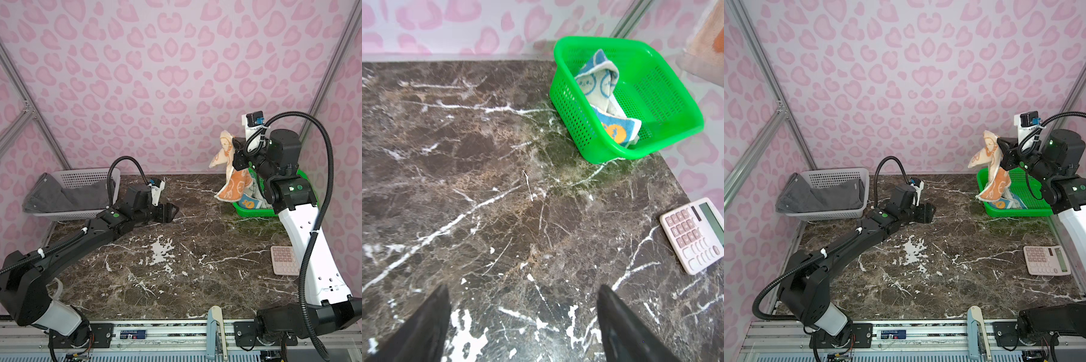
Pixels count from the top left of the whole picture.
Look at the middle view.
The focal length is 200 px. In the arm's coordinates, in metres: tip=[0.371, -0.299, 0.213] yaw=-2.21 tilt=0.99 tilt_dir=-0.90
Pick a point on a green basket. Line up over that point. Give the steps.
Green basket: at (578, 125)
Going straight down, the gripper lands at: (463, 294)
Offset right in the picture ~ 0.179 m
Offset up in the picture ~ 0.272 m
Picture right, in the arm's axes = (cos(yaw), sin(yaw)) = (cos(-2.21), sin(-2.21)) = (-0.597, -0.803)
Picture up, in the arm's axes = (-sin(yaw), cos(yaw)) = (0.803, -0.597)
Move = offset right * picture right + offset up * picture up = 0.179 * (-0.597, -0.803) + 0.272 * (0.803, -0.597) = (0.112, -0.306) m
Goal = tip + move = (0.371, -0.299) + (0.112, -0.306) = (0.483, -0.605) m
Length of the move = sqrt(0.112**2 + (-0.306)**2) = 0.326 m
Lined up to begin with (within 0.02 m)? 0.326 >= 0.02, so no
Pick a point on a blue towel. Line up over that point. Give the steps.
Blue towel: at (601, 85)
Going straight down, the gripper lands at: (463, 294)
Offset right in the picture ~ 0.219 m
Offset up in the picture ~ 0.351 m
Picture right, in the arm's axes = (cos(yaw), sin(yaw)) = (cos(-2.21), sin(-2.21)) = (-0.597, -0.803)
Picture up, in the arm's axes = (-sin(yaw), cos(yaw)) = (0.803, -0.597)
Move = offset right * picture right + offset up * picture up = 0.219 * (-0.597, -0.803) + 0.351 * (0.803, -0.597) = (0.151, -0.385) m
Goal = tip + move = (0.371, -0.299) + (0.151, -0.385) = (0.522, -0.684) m
Length of the move = sqrt(0.151**2 + (-0.385)**2) = 0.414 m
Lined up to begin with (within 0.02 m)? 0.414 >= 0.02, so no
